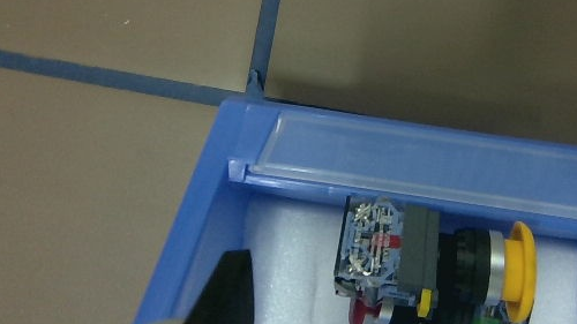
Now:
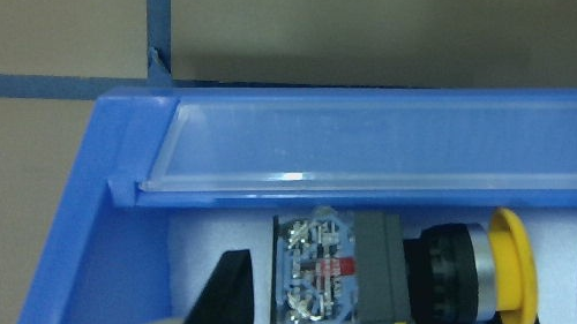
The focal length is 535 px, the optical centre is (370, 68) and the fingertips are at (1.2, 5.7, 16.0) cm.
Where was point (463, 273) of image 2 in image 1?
[480, 264]
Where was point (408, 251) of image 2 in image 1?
[441, 240]
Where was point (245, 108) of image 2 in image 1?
[327, 124]
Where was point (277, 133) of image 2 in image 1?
[350, 145]
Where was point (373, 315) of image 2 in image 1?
[408, 280]
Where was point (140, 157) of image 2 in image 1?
[251, 147]
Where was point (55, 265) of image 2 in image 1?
[189, 216]
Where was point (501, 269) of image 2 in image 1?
[509, 267]
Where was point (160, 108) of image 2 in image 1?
[267, 115]
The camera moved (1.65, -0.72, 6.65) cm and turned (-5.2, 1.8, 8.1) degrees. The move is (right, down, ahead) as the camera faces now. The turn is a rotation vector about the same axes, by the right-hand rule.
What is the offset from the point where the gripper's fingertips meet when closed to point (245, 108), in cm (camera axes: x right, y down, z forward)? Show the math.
Match in image 1: (327, 124)
Lens distortion: small
With the camera's turn undone = (327, 124) rotated by (5.2, -1.8, -8.1) degrees = (315, 82)
Shift in x = 315 − 245 = 70 px
Pixels from centre = 315 − 370 = -55 px
Depth = (focal length × move right − pixels from centre × move ahead) / shift = (535 × 1.65 − (-55) × 6.65) / 70 = (882.75 − (-365.75)) / 70 = 1248.5 / 70 = 17.8 cm
Right of the camera = (x − centre x) × depth / focal length = (245 − 370) × 17.8 / 535 = -4.2 cm
Down from the camera = (y − centre y) × depth / focal length = (108 − 68) × 17.8 / 535 = 1.3 cm
From the fingertips = (right, down, depth) − fingertips = (-4.2, 1.3, 17.8) − (1.2, 5.7, 16.0) = (-5.4, -4.4, 1.8) cm
Would the fingertips close on that exact spot? no
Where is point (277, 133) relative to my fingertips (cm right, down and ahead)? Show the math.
Match in image 1: (350, 145)
Lens distortion: small
With the camera's turn undone = (350, 145) rotated by (5.2, -1.8, -8.1) degrees = (341, 99)
Shift in x = 341 − 277 = 64 px
Pixels from centre = 341 − 370 = -29 px
Depth = (focal length × move right − pixels from centre × move ahead) / shift = (535 × 1.65 − (-29) × 6.65) / 64 = (882.75 − (-192.85)) / 64 = 1075.6 / 64 = 16.8 cm
Right of the camera = (x − centre x) × depth / focal length = (277 − 370) × 16.8 / 535 = -2.9 cm
Down from the camera = (y − centre y) × depth / focal length = (133 − 68) × 16.8 / 535 = 2.0 cm
From the fingertips = (right, down, depth) − fingertips = (-2.9, 2.0, 16.8) − (1.2, 5.7, 16.0) = (-4.1, -3.7, 0.8) cm
Would the fingertips close on that exact spot? no
